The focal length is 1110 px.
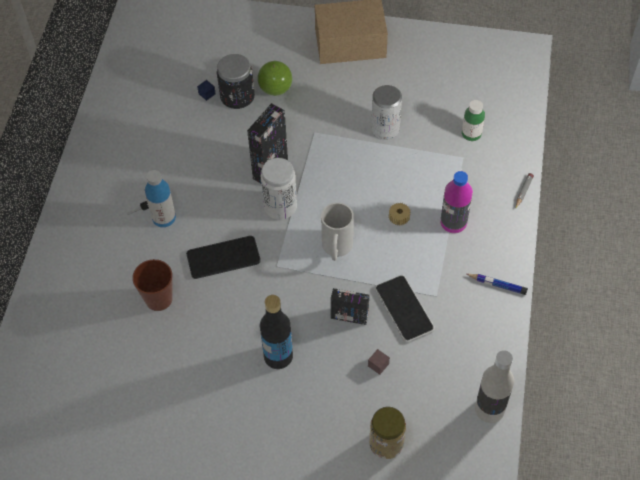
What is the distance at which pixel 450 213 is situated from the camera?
2.362 m

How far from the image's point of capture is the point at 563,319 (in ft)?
9.827

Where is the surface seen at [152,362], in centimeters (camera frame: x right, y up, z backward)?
(-34.2, -25.0, -227.1)

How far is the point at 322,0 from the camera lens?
3.626 metres

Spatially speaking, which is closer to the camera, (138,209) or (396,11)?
(138,209)

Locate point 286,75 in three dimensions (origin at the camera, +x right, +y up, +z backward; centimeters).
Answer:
(-7.8, 38.2, -258.5)

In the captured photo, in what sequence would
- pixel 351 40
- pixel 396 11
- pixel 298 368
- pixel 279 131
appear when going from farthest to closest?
pixel 396 11 → pixel 351 40 → pixel 279 131 → pixel 298 368

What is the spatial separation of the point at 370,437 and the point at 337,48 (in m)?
0.983

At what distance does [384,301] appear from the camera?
7.631ft

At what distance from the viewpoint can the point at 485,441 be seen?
2.170 metres

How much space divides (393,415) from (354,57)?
0.972 metres

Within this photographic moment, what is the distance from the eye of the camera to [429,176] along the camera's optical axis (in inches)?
98.53

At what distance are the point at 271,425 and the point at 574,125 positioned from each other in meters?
1.599

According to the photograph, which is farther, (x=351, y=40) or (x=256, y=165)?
(x=351, y=40)

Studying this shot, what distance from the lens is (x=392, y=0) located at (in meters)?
3.621

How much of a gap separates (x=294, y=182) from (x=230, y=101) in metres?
0.337

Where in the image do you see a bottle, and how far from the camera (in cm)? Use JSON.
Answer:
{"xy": [159, 200], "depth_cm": 235.5}

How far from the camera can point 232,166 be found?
2.528 meters
